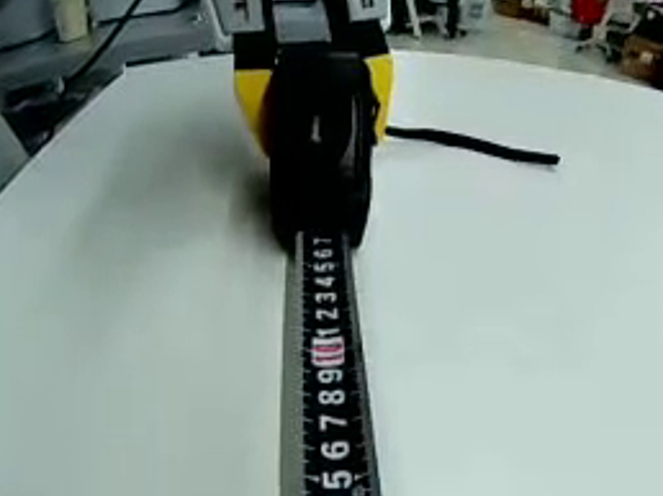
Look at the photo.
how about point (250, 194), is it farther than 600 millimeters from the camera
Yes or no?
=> no
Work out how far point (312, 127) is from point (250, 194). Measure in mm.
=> about 86 millimeters
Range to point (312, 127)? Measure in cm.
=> about 23 centimeters
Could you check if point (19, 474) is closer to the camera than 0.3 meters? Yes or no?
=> yes
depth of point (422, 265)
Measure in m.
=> about 0.25 meters
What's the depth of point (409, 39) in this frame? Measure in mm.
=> about 4091 millimeters
